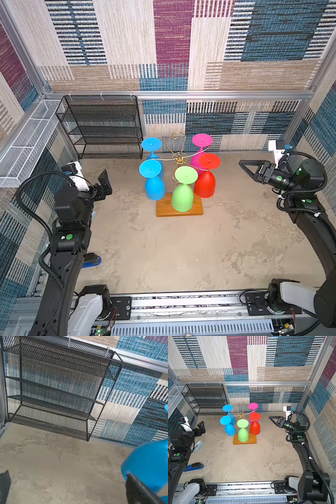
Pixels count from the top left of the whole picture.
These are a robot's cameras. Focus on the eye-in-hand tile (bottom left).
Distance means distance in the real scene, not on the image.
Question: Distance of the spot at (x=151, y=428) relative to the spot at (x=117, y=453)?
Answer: approximately 8.6 inches

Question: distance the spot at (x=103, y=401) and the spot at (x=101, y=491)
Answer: approximately 13.2 inches

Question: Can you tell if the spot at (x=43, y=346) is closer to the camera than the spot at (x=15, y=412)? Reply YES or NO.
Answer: YES

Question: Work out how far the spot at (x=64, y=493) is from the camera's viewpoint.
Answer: approximately 15.9 inches

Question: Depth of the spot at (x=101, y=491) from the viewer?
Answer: approximately 17.6 inches

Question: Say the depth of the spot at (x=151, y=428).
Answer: approximately 26.2 inches

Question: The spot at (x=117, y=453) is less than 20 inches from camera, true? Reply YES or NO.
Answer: NO

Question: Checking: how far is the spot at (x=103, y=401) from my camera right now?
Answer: approximately 22.5 inches

